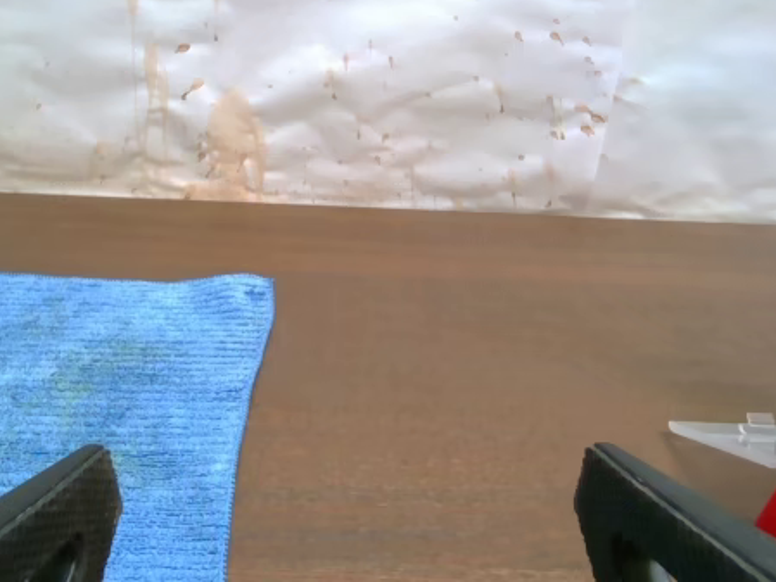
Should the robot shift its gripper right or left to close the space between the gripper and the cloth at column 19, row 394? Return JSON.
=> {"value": "left"}
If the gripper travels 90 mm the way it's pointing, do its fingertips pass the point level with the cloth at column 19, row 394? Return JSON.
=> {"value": false}
